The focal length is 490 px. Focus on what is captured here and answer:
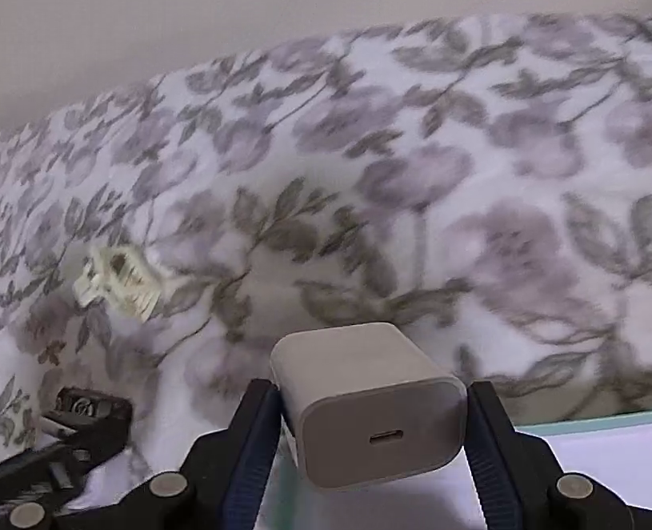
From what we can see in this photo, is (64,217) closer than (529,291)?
No

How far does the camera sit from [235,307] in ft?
0.956

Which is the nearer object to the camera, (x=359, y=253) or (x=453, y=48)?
(x=359, y=253)

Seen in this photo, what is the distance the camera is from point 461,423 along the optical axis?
0.109 m

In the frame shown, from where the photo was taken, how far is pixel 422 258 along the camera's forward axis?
10.27 inches

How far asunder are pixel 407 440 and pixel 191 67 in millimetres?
455

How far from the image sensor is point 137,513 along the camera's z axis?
0.223 ft

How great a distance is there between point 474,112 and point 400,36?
4.42 inches

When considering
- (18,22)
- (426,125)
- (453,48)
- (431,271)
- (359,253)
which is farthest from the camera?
(18,22)

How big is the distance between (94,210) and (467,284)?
33.5cm

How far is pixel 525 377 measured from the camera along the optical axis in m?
0.212

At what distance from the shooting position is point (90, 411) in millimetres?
269

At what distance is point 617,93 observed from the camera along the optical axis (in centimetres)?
26.0

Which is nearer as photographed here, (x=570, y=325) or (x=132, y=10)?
(x=570, y=325)

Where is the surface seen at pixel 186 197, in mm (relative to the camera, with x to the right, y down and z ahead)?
(-106, -51, 363)

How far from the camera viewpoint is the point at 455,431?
110 millimetres

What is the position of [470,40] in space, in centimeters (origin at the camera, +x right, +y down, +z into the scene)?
(10.6, -16.8, 32.9)

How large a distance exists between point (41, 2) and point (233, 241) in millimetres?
415

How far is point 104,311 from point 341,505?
228mm

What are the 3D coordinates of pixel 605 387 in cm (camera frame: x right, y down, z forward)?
(12.6, 5.7, 19.4)

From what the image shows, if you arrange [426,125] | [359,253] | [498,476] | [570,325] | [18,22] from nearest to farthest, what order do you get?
[498,476]
[570,325]
[359,253]
[426,125]
[18,22]

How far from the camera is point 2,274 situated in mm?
438

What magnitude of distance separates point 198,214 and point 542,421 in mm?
265
